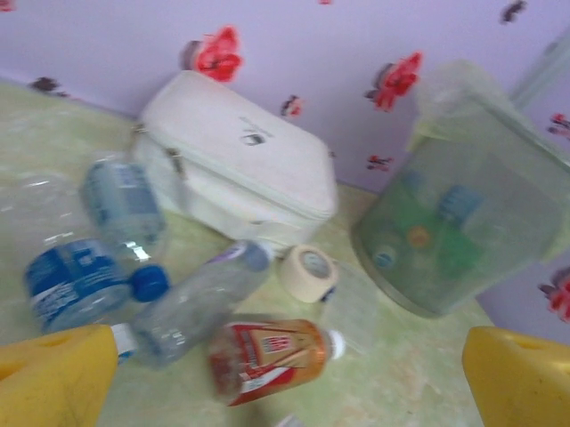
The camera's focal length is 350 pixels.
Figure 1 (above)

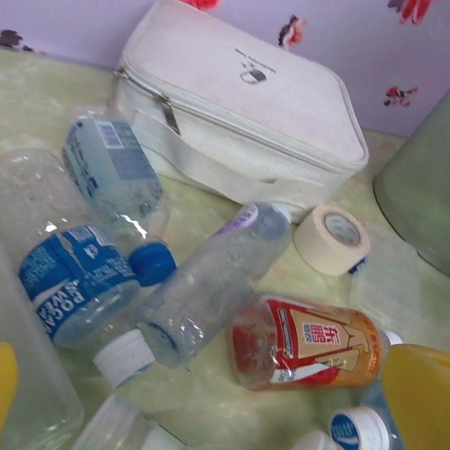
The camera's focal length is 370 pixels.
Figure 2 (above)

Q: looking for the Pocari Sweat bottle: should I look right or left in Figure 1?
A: left
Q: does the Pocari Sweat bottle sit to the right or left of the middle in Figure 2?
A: left
